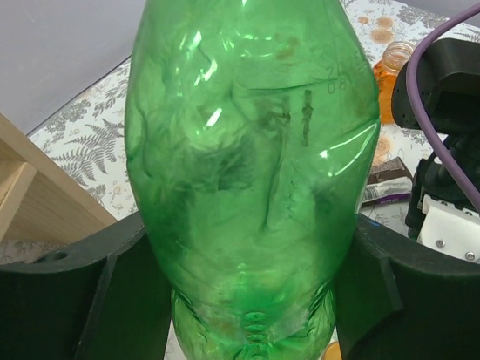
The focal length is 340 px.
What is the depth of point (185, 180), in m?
0.067
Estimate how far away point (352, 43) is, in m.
0.074
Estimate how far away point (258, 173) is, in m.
0.067
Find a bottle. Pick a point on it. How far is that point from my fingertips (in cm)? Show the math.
Where the fingertips would meet: at (252, 195), depth ≈ 14.9 cm
Bottle: at (253, 125), depth ≈ 6.5 cm
Ahead = object depth - fingertip depth = 6.5 - 14.9 = -8.4 cm
Right of the fingertips ≈ 0.1 cm
Down from the fingertips ≈ -2.3 cm
Distance = √(ahead² + right² + down²) = √((-8.4)² + 0.1² + (-2.3)²) = 8.7 cm
